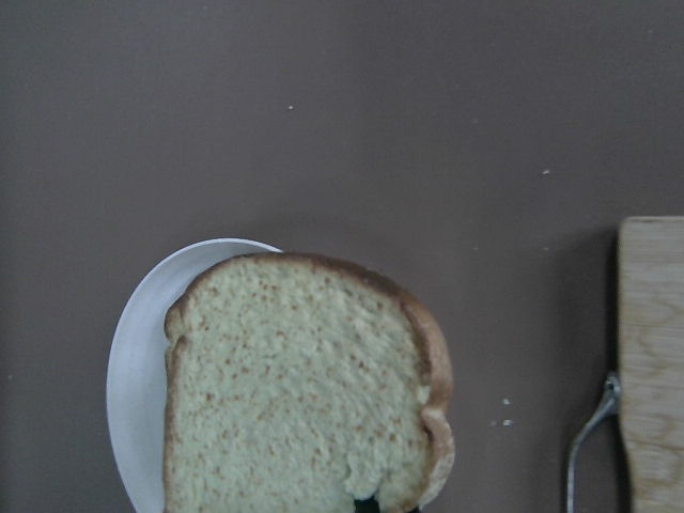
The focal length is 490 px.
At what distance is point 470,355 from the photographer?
23.6 centimetres

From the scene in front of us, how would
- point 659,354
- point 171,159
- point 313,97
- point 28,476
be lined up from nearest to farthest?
point 659,354
point 313,97
point 171,159
point 28,476

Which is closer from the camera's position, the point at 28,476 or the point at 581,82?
the point at 581,82

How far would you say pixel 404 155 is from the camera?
0.25m

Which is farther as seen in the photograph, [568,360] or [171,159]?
[171,159]

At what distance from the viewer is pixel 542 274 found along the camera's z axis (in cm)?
22.0

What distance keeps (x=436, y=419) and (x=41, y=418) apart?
36.6 centimetres

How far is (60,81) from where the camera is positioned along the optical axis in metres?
0.38

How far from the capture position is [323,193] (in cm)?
27.2

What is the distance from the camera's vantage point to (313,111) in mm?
273

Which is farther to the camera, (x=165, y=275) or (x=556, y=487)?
(x=165, y=275)

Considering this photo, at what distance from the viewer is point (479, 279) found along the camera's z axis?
234 millimetres

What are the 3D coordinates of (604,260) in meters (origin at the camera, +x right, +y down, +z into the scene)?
(0.110, 0.002, 0.207)

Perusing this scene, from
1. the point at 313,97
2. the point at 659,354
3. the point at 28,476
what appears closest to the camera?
the point at 659,354

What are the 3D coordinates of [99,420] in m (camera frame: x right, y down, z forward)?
(-0.180, 0.122, 0.364)

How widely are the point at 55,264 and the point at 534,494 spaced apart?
1.193 ft

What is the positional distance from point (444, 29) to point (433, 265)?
11.5cm

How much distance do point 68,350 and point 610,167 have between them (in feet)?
1.25

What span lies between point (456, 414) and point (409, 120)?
0.15 meters

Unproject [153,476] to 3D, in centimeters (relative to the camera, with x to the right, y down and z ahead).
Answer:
(-12.4, 14.4, 32.2)

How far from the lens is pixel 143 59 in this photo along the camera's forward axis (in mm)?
333

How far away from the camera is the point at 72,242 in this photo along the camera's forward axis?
14.69 inches

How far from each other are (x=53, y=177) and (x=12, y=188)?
0.189ft
